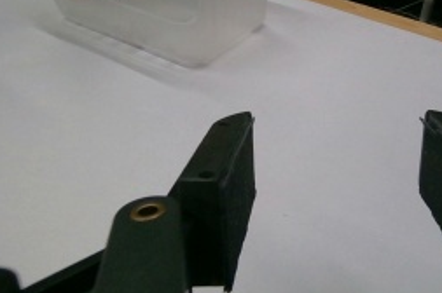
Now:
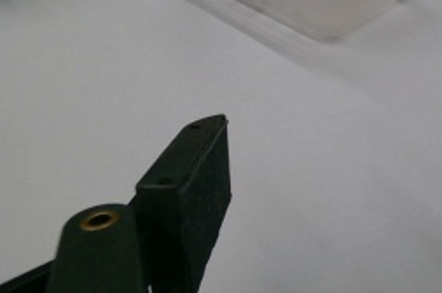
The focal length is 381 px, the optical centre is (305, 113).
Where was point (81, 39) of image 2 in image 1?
out of view
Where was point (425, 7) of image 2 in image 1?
[274, 35]
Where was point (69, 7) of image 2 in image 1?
out of view
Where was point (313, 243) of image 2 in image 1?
hidden
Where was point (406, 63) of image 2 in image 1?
[257, 79]
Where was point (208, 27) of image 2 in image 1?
[95, 65]
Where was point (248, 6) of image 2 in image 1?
[130, 44]
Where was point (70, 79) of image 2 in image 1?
out of view
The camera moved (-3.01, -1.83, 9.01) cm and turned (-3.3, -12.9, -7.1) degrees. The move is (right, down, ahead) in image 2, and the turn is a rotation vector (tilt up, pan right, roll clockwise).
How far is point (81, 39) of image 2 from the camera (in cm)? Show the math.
In image 1: out of view, so can't triangulate
Estimated depth ≈ 29.8 cm
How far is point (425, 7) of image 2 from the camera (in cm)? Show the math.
In image 1: (274, 35)
Lens distortion: small
With the camera's turn undone = (274, 35) rotated by (3.3, 12.9, 7.1) degrees = (372, 13)
Shift in x = 372 − 425 = -53 px
Pixels from centre = 372 − 305 = 67 px
Depth = (focal length × move right − pixels from centre × move ahead) ÷ shift = (381 × (-3.01) − 67 × 9.01) ÷ (-53) = (-1146.81 − 603.67) ÷ (-53) = -1750.48 ÷ (-53) = 33.0 cm
